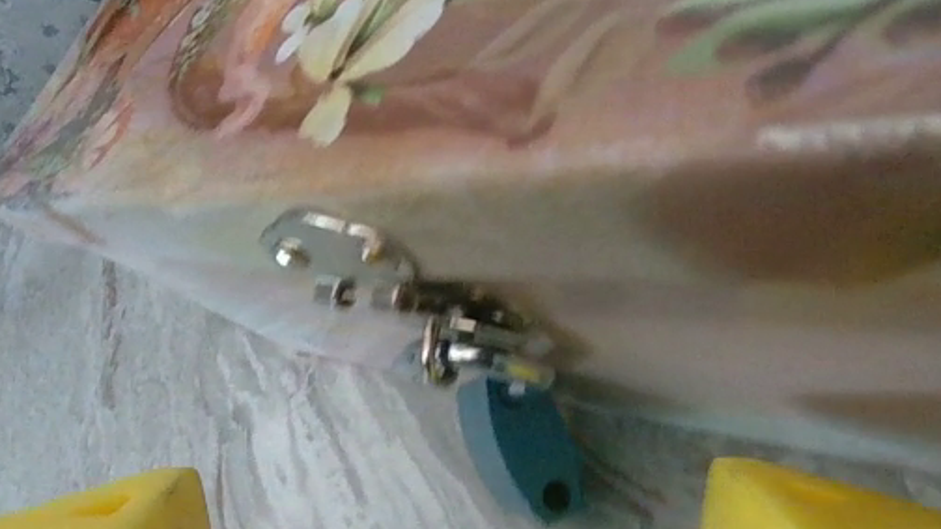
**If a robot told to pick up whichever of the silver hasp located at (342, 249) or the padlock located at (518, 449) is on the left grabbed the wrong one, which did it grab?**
the padlock

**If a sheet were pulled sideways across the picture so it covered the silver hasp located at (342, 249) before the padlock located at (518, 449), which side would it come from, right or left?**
left

